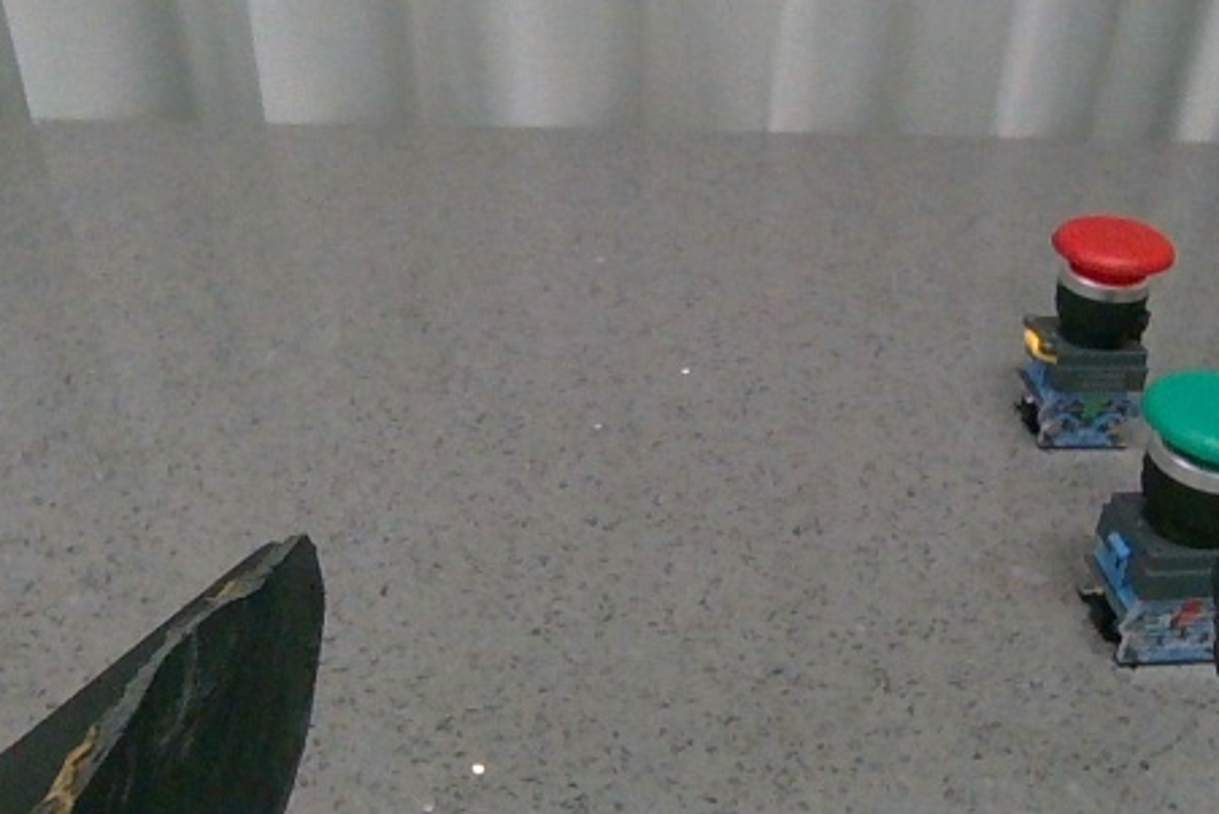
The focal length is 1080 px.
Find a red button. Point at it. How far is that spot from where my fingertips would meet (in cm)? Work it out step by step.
Where the fingertips would meet: pixel (744, 562), depth ≈ 10.2 cm
Red button: pixel (1112, 250), depth ≈ 34.9 cm
Forward = object depth − fingertip depth = 34.9 − 10.2 = 24.7 cm
Right of the fingertips ≈ 14.1 cm
Down from the fingertips ≈ -4.9 cm
Total distance = √(forward² + right² + down²) = √(24.7² + 14.1² + (-4.9)²) = 28.9 cm
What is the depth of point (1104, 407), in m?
0.373
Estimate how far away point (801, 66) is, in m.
0.655
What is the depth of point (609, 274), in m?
0.497
